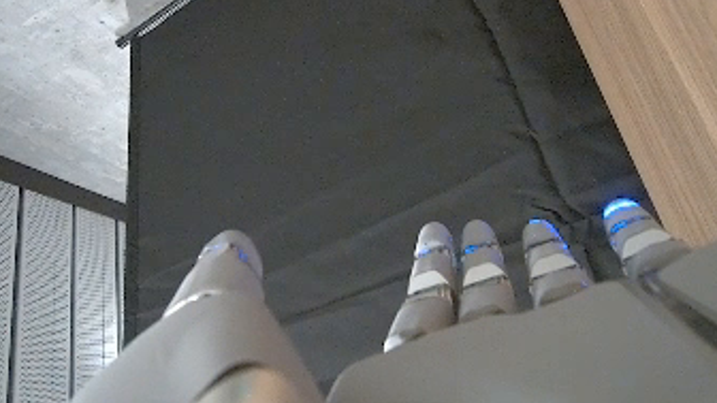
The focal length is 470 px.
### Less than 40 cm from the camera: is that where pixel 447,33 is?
no

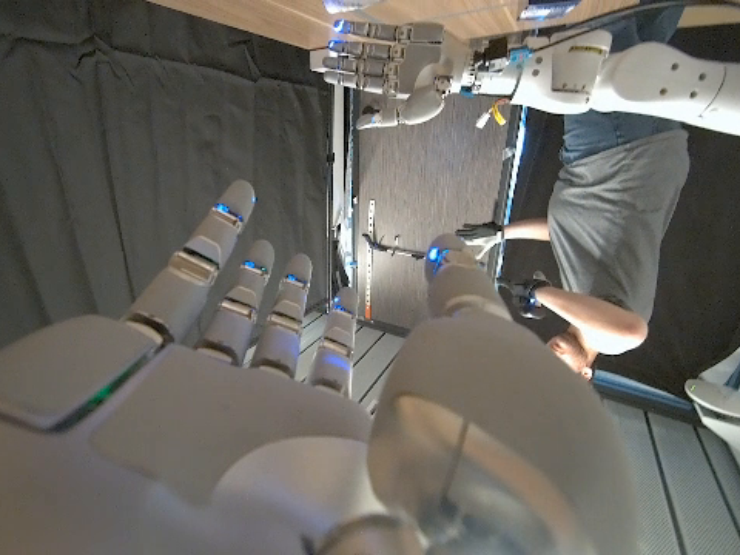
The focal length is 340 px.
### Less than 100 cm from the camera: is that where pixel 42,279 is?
yes

